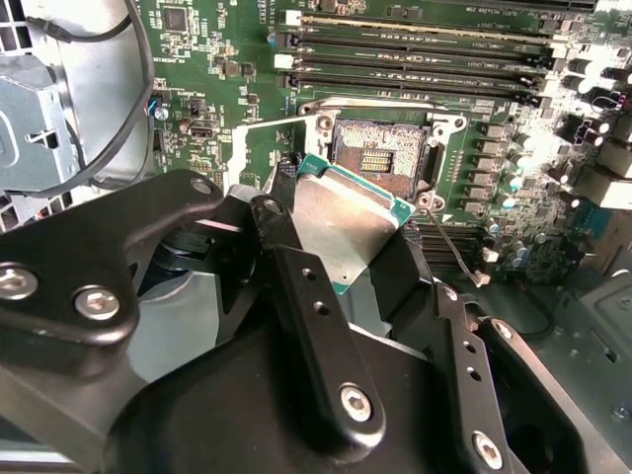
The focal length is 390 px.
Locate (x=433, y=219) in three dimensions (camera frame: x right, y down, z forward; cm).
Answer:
(8.2, -1.1, 27.1)

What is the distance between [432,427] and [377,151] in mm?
194

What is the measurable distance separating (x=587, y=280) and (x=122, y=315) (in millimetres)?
302

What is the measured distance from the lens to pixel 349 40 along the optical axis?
21.4cm

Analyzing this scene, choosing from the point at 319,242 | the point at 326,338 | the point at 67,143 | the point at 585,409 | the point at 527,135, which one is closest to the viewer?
the point at 326,338

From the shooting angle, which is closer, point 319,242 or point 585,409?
point 319,242

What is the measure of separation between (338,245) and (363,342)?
61 mm

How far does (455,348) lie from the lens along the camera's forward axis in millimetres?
90

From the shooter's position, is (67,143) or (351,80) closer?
(67,143)

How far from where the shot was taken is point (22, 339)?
56 millimetres

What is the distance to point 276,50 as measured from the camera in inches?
8.58

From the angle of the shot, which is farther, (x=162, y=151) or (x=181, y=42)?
(x=162, y=151)

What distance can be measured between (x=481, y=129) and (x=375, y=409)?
22.1 centimetres

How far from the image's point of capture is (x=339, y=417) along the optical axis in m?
0.060

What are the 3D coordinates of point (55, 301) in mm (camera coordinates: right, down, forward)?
(-41, 11, 61)

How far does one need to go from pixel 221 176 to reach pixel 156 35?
3.45 inches

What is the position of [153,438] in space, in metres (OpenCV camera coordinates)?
(-0.022, 0.028, 0.053)

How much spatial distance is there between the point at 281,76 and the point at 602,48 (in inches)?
7.17

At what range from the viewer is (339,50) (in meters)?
0.216

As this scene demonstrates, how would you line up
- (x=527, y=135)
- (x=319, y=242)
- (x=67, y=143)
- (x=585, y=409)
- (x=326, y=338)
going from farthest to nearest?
(x=527, y=135), (x=585, y=409), (x=67, y=143), (x=319, y=242), (x=326, y=338)

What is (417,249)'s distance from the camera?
13.5 centimetres

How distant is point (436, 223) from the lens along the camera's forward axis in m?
0.272

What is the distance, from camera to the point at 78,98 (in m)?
0.237
